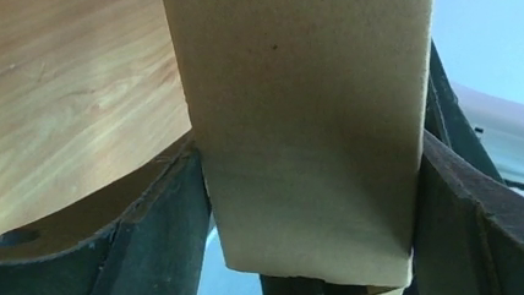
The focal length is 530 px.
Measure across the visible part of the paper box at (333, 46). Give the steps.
Physical size ≈ 4.7 cm
Edge pixels: (174, 46), (429, 46)
Apparent size = 429 - 174 = 255 px
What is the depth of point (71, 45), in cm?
23.7
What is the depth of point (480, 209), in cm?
8.6
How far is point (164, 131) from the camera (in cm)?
34.6
